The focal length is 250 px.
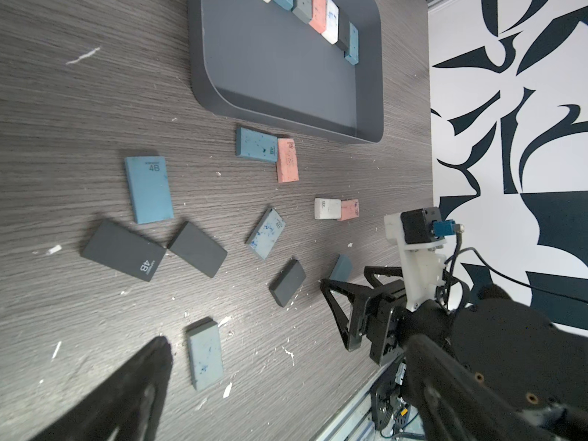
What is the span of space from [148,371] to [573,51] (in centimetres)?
82.4

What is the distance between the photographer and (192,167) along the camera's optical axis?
202mm

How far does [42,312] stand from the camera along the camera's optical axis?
0.463 feet

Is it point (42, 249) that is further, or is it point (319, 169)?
point (319, 169)

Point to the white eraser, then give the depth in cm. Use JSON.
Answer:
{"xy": [326, 208], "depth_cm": 31.8}

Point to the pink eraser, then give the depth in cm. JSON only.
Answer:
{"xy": [286, 160], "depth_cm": 26.5}

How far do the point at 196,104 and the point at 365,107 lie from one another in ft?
0.855

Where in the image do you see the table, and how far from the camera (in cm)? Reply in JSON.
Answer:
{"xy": [20, 114], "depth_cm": 13.1}

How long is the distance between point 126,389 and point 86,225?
0.127 meters

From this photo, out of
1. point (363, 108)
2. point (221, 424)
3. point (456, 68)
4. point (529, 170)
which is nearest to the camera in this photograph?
point (221, 424)

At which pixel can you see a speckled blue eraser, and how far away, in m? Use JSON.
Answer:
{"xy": [256, 144], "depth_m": 0.237}

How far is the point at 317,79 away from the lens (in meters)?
0.312

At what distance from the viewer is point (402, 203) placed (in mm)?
510

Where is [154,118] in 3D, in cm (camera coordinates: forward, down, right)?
(18.1, -7.3, -10.6)

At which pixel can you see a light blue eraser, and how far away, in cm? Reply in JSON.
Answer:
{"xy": [149, 189], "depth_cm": 17.1}

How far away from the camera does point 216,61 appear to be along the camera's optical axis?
0.212 meters

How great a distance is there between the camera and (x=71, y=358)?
151 mm

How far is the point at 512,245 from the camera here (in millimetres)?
605

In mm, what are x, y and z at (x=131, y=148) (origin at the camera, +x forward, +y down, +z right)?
(170, -49, -117)

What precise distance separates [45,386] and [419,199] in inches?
25.06

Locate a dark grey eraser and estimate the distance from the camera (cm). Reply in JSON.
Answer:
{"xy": [123, 250], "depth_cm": 16.1}

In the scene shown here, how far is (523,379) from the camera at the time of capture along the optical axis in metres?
0.140

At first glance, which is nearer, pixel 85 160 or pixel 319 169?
pixel 85 160
